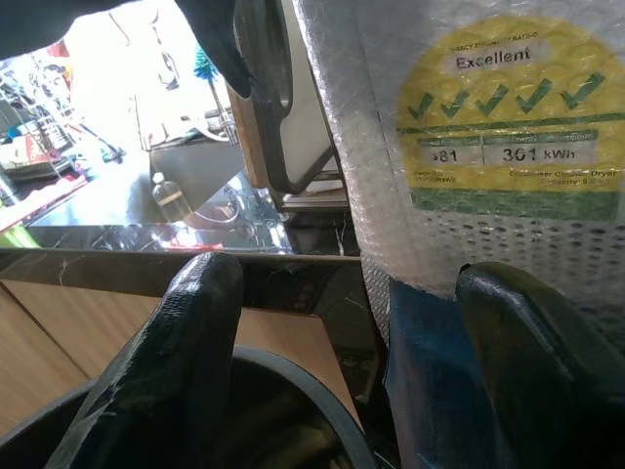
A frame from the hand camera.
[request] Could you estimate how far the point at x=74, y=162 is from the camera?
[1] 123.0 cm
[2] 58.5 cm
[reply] [1] 123.0 cm
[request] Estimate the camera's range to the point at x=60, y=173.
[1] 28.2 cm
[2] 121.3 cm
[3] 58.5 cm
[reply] [2] 121.3 cm
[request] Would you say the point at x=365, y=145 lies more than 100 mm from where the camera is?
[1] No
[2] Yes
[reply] [2] Yes
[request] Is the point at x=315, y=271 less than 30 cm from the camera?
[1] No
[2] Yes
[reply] [1] No
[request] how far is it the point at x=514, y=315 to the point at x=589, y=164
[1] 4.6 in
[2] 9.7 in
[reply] [1] 4.6 in
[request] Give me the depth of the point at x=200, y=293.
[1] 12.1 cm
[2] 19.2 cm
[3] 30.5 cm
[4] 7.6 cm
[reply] [4] 7.6 cm
